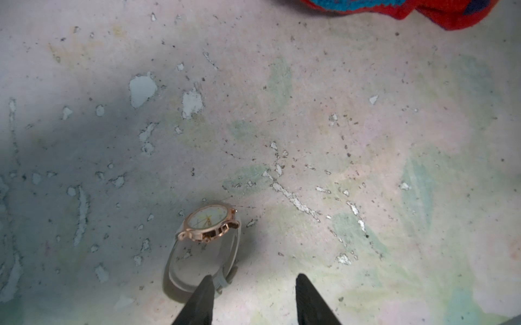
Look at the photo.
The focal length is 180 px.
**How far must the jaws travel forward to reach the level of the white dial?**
3.1 centimetres

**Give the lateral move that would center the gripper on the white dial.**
Left: 2.8 centimetres

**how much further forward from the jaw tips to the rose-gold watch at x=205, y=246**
3.0 centimetres

